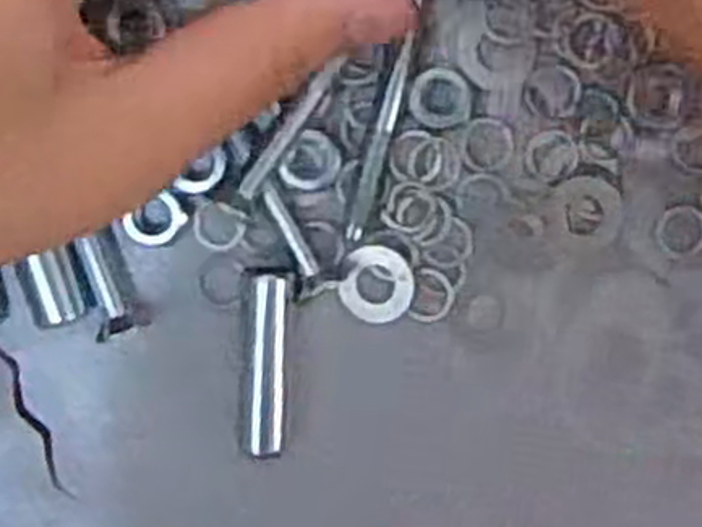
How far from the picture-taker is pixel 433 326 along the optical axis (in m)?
0.249

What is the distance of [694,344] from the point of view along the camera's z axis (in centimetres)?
24.9

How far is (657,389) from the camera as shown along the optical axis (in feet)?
0.826

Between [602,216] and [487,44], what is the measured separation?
1.70 inches

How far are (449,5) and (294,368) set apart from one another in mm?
82

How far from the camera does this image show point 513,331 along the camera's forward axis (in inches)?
9.85

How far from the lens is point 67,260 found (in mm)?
239

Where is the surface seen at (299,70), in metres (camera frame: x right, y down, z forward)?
(-0.009, -0.034, 0.204)

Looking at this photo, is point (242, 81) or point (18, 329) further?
point (18, 329)

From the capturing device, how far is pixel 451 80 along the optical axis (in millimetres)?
237

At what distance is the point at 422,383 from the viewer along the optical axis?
252 millimetres

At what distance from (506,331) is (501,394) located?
1.4 cm

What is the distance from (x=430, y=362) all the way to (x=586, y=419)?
3.7 centimetres

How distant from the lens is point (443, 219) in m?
0.243

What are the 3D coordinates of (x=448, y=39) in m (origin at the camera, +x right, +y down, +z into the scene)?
(0.020, -0.046, 0.242)

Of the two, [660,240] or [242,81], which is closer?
[242,81]

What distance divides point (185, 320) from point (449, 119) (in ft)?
0.229

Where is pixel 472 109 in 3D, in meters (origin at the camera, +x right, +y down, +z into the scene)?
(0.025, -0.032, 0.241)

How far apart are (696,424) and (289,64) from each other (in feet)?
0.397

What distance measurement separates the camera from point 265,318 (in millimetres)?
239

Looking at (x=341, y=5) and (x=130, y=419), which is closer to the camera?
(x=341, y=5)
